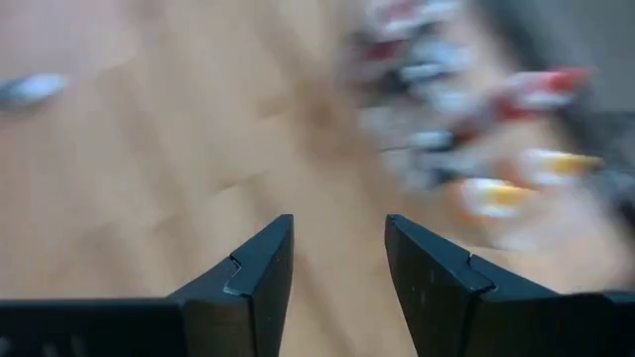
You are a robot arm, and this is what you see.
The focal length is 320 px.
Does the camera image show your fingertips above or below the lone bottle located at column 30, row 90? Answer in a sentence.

The fingertips appear below the lone bottle located at column 30, row 90 in the camera image.

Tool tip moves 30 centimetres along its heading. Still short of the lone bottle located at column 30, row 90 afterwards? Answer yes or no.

no

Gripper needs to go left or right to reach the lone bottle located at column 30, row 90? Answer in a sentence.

To reach the lone bottle located at column 30, row 90, the hand has to go left.

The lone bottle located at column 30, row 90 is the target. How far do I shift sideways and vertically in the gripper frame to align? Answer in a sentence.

Aligning the claw with the lone bottle located at column 30, row 90 in the end effector's frame takes 26.6 centimetres left and 2.8 centimetres up.

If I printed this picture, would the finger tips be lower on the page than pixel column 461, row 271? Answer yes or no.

No.

